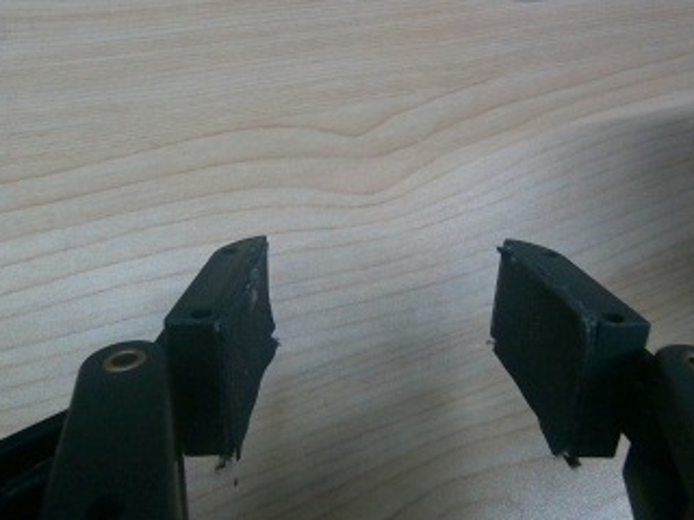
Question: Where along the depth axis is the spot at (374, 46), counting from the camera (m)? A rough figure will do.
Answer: Approximately 0.19 meters

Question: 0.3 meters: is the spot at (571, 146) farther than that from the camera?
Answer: No

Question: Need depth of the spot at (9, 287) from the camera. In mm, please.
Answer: Approximately 126 millimeters

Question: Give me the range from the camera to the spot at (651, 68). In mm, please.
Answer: Approximately 189 millimeters

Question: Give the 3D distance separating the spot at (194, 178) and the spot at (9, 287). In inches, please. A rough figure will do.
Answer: Approximately 2 inches

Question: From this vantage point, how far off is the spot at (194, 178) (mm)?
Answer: Approximately 148 millimeters

